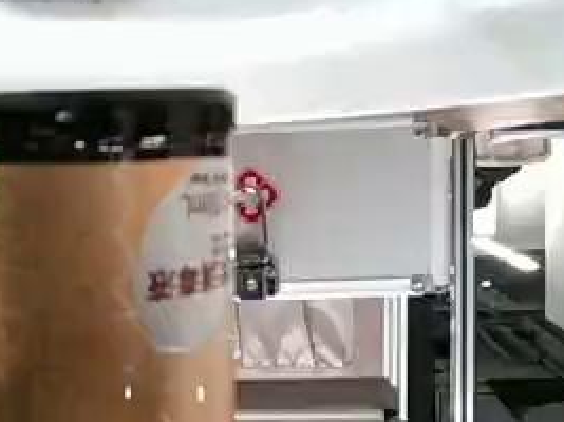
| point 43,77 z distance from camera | 0.195 metres. |
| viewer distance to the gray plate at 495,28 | 0.170 metres. |
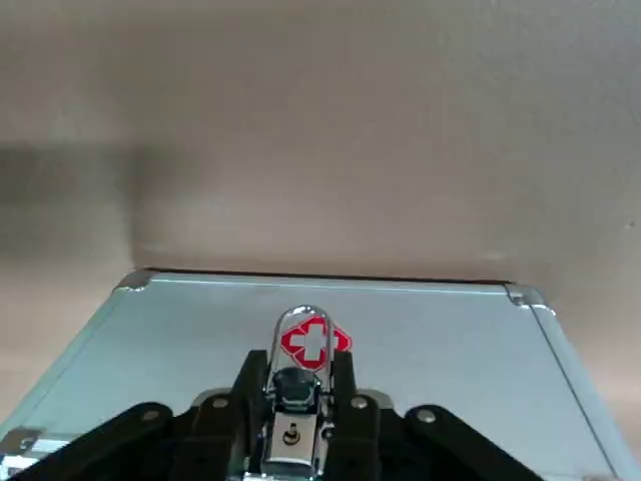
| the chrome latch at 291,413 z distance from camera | 0.141 metres. |
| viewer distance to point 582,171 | 0.184 metres. |
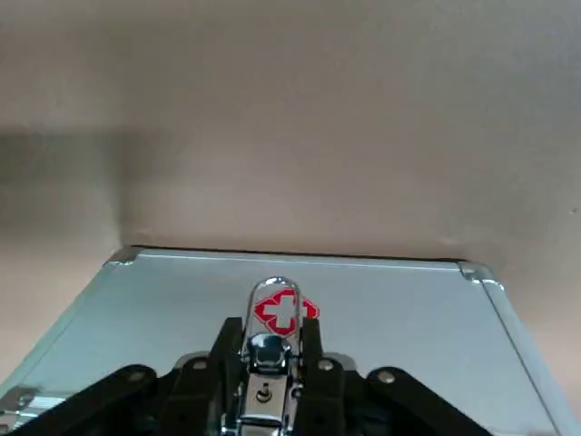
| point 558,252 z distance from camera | 0.213 metres. |
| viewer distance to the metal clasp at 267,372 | 0.143 metres. |
